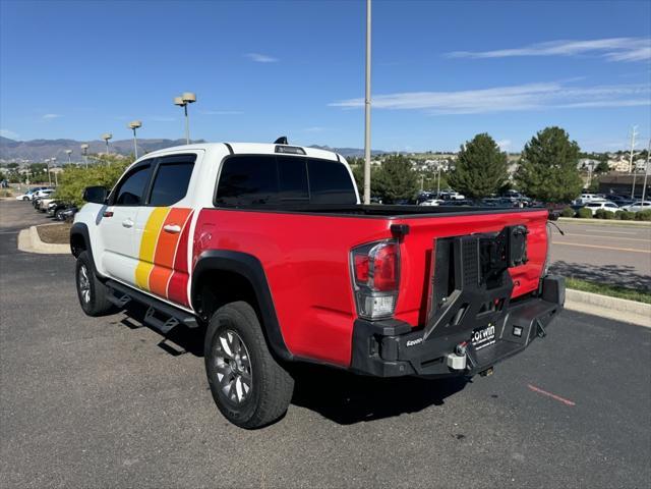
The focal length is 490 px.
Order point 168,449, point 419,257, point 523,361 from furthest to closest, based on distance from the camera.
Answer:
point 523,361 → point 168,449 → point 419,257

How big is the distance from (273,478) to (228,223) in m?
1.63

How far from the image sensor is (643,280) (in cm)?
898

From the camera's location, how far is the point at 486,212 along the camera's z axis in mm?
3096

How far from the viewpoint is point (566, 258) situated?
1212 cm

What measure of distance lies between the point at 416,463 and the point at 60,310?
545 cm

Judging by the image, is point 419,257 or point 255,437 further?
point 255,437

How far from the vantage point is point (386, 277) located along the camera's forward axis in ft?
8.14

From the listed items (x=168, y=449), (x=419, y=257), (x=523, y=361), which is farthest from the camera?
(x=523, y=361)

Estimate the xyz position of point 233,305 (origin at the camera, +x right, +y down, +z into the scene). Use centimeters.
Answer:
(-64, 42, 340)

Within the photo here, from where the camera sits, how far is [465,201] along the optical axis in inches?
2036

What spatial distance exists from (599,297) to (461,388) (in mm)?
3660

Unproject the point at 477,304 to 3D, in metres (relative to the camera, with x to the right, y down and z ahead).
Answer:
(0.87, 0.34, 2.78)

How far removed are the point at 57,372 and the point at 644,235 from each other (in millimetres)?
22030

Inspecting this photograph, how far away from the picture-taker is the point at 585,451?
3.13m

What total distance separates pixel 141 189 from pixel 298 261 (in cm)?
268

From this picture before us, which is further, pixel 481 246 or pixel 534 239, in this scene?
pixel 534 239

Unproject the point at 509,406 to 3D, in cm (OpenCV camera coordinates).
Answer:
(141, 124, 373)

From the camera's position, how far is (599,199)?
5259 cm

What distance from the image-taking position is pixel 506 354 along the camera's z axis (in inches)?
124

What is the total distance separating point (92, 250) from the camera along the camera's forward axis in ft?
18.8

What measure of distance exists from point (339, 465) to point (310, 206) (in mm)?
2317
